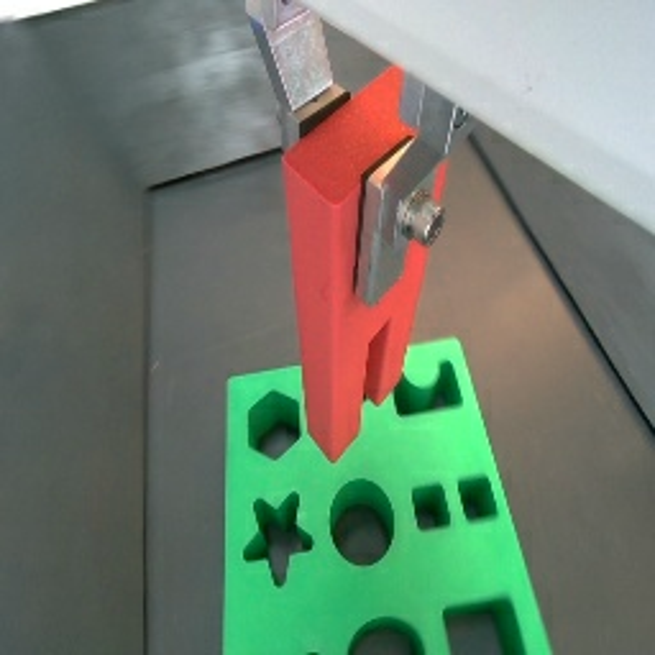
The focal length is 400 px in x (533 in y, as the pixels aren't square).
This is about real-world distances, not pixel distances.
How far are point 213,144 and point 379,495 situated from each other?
1.534ft

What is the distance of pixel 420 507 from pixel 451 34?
0.333 meters

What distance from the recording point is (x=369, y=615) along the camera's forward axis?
11.55 inches

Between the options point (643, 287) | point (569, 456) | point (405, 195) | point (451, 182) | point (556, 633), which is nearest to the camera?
point (405, 195)

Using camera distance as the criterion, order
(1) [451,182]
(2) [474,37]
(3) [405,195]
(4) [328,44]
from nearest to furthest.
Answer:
(2) [474,37]
(3) [405,195]
(1) [451,182]
(4) [328,44]

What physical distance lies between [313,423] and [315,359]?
0.171 ft

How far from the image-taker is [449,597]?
0.295m

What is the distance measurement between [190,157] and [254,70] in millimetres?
139

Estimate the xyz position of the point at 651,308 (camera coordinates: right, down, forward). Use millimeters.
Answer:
(340, -17, 407)

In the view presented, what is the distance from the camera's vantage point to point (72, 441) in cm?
36.3

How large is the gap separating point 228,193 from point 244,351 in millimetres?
222

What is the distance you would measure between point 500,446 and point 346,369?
29.1 centimetres

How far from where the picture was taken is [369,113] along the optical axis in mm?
124

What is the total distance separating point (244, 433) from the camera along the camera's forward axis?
14.38 inches

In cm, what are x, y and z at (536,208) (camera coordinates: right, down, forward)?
(27.9, -11.8, 51.4)

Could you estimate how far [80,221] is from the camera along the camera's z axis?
1.569 feet

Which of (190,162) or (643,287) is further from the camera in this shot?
(190,162)

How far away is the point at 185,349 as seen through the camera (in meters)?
0.474

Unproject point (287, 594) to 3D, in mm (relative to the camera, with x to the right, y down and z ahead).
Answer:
(-24, 151, 303)

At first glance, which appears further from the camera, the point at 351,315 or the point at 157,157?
the point at 157,157

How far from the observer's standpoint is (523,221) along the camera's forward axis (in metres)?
0.531

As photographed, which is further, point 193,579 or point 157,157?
point 157,157

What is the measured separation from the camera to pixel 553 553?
1.143 feet
